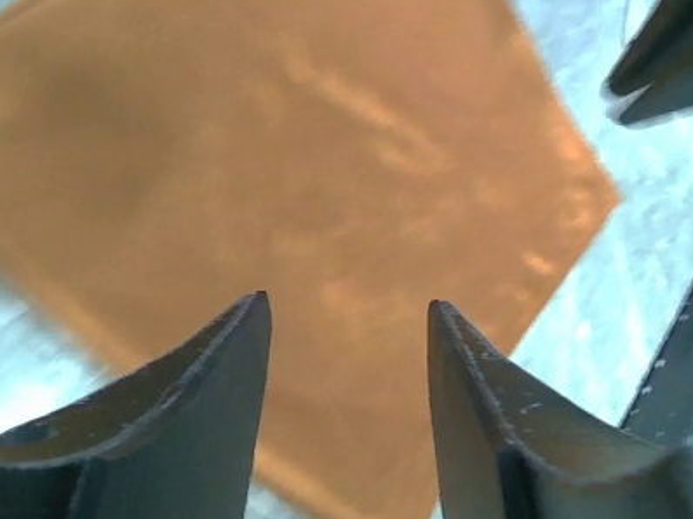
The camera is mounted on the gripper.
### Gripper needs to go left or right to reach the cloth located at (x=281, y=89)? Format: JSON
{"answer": "left"}

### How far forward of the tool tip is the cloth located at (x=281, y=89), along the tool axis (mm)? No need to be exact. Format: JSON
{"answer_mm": 128}

